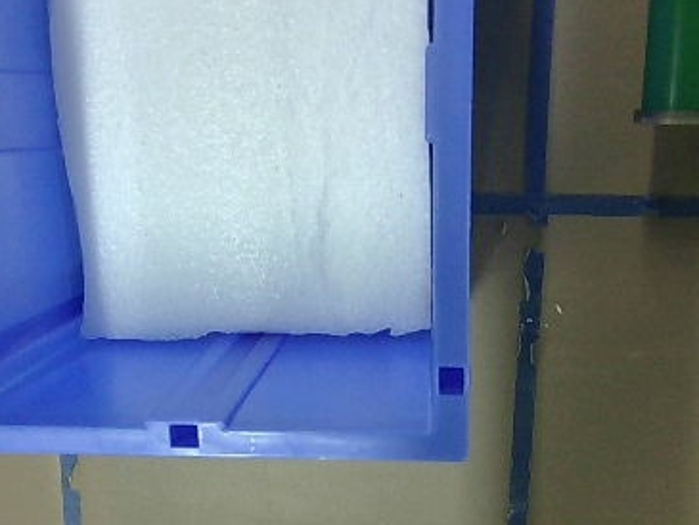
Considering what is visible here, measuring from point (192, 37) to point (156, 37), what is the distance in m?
0.02

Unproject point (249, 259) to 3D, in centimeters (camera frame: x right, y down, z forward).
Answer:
(-4.6, -0.1, 40.8)

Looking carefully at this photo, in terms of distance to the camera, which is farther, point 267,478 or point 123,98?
point 267,478

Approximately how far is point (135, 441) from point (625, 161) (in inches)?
10.00

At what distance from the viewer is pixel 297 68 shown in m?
0.39

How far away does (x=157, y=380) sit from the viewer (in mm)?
363

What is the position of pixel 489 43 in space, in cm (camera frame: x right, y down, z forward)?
(6.3, -9.9, 41.5)

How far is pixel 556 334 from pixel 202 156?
18.9cm

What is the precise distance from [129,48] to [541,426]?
0.868 feet

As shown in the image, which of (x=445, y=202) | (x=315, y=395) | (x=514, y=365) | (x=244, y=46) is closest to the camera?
(x=445, y=202)

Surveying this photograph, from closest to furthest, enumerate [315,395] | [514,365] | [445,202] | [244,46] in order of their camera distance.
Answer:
[445,202] < [315,395] < [244,46] < [514,365]

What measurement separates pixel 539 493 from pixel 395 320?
0.12m

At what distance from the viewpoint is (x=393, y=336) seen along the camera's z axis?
1.348 feet

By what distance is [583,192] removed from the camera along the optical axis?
0.42 metres

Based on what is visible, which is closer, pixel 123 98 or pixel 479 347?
pixel 123 98

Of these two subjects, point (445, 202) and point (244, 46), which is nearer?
point (445, 202)

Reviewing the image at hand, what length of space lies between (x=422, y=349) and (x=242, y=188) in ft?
0.36

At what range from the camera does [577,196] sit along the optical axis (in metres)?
0.42

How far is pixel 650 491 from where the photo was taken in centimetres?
44.2

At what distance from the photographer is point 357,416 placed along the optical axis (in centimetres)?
32.2

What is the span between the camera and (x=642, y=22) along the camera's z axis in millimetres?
408

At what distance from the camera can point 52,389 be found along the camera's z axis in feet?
1.17

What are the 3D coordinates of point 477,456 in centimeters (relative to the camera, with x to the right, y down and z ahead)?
(6.5, 9.9, 44.7)
